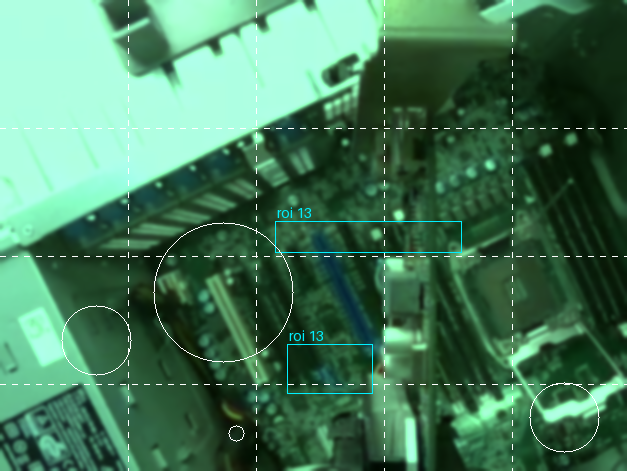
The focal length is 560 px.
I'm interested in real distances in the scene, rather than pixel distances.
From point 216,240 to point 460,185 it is eighteen centimetres.
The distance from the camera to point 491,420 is forty centimetres.
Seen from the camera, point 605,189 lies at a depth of forty centimetres.
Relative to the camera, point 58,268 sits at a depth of thirty centimetres.
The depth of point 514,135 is forty-one centimetres.
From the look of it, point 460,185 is forty centimetres from the camera.
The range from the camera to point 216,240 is forty-two centimetres.
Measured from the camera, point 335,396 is forty-one centimetres away.
